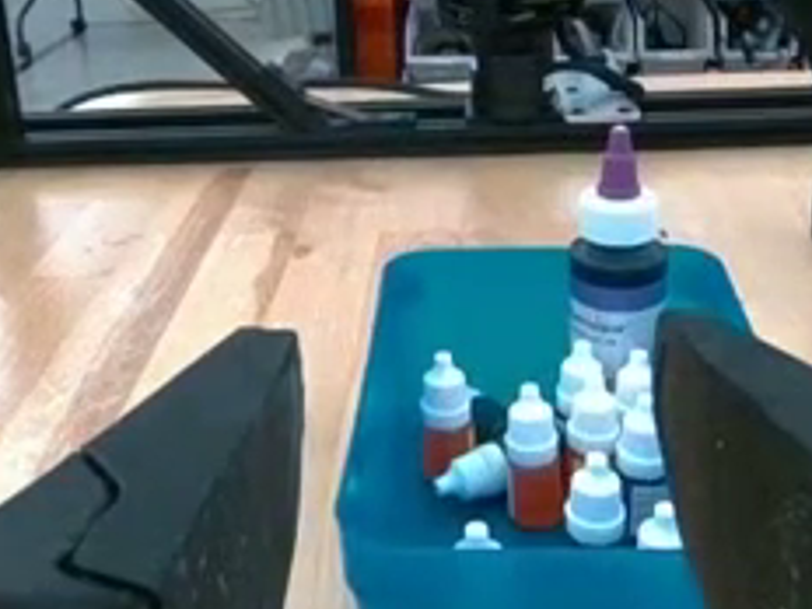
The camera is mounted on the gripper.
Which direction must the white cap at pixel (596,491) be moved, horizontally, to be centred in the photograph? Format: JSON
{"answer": "left"}
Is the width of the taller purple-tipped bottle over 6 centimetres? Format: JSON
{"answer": false}
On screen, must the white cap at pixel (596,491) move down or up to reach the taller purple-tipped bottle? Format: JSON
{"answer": "up"}
